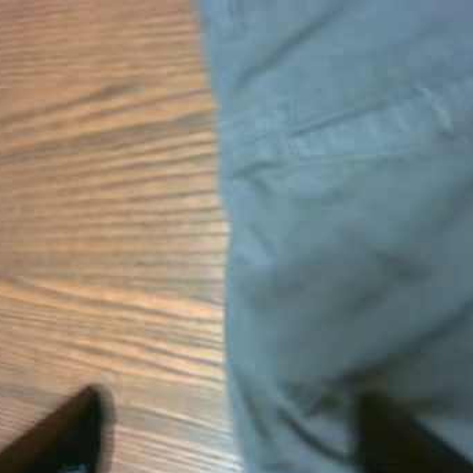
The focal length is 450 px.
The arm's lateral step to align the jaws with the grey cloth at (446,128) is 100 mm to the right.
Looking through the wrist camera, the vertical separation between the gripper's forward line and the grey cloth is 35 mm up.
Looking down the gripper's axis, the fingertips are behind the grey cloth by 141 mm.
